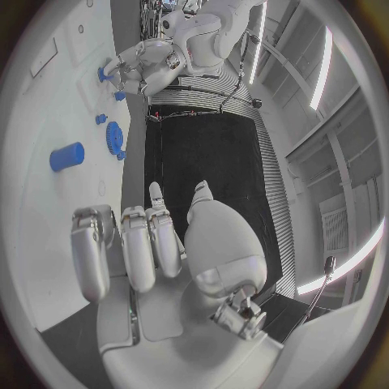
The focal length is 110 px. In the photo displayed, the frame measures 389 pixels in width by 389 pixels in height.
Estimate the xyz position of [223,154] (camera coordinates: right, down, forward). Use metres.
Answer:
(0.327, -0.317, 1.028)

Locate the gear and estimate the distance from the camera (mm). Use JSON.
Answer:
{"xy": [113, 138], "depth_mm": 186}

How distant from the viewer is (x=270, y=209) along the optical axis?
3.687ft

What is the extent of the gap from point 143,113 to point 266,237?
1.426m

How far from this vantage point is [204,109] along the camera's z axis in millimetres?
1003

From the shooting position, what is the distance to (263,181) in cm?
114.4

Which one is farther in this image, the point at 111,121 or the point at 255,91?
the point at 255,91

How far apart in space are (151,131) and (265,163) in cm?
141.5

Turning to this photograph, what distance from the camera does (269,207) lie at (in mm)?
1117

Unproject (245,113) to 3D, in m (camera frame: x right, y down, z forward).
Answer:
(0.829, -0.983, 1.359)

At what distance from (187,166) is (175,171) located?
0.104 meters

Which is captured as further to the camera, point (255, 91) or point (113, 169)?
point (255, 91)

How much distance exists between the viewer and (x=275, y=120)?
5.394 feet

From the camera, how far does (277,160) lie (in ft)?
4.428

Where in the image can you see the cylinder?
[66,156]

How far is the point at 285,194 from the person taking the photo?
1252mm

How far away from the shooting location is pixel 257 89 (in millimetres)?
1840

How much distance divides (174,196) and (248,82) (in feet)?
9.046

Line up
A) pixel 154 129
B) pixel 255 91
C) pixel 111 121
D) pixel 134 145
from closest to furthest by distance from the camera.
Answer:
1. pixel 111 121
2. pixel 134 145
3. pixel 154 129
4. pixel 255 91
